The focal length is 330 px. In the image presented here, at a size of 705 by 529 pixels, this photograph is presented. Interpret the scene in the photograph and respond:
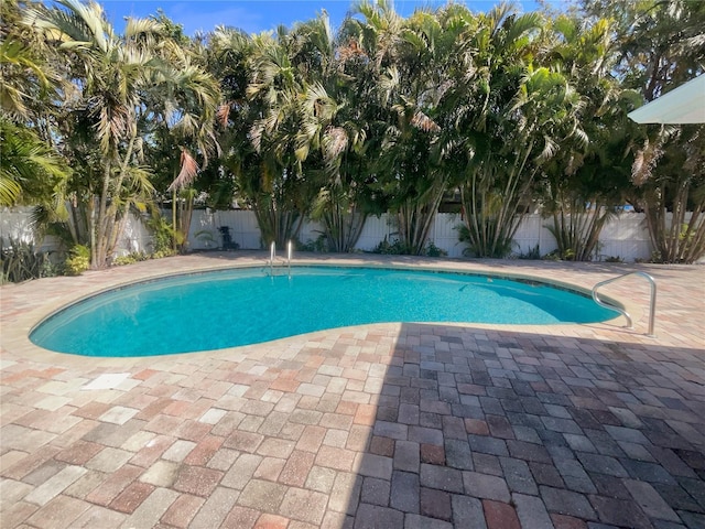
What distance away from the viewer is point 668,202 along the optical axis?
9688 millimetres

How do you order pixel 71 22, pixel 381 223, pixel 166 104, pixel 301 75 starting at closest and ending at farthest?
pixel 71 22 → pixel 166 104 → pixel 301 75 → pixel 381 223

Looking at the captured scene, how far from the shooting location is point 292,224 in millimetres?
12000

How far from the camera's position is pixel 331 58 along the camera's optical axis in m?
9.73

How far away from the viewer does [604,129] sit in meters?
8.49

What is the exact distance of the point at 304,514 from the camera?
1.71 metres

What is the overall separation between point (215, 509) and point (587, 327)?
15.4ft

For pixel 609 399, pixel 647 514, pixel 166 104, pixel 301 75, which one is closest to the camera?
pixel 647 514

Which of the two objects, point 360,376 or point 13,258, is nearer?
point 360,376

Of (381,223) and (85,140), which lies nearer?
(85,140)

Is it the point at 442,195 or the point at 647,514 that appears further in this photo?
the point at 442,195

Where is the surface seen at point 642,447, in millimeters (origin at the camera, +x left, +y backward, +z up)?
(-1904, -2184, -1203)

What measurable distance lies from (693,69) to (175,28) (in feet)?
46.4

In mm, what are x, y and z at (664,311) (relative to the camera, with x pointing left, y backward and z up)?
(-4816, -5133, -722)

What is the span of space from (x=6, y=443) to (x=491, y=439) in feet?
10.6

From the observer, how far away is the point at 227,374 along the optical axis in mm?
3119

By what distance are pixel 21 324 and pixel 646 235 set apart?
1475 centimetres

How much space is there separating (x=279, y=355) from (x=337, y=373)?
29.0 inches

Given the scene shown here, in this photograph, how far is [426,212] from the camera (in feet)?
36.1

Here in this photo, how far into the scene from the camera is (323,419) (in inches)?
97.3

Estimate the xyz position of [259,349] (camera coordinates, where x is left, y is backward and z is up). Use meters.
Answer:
(1.02, -3.66, -0.94)

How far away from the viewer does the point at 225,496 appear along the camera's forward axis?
5.93ft

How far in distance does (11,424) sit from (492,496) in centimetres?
326
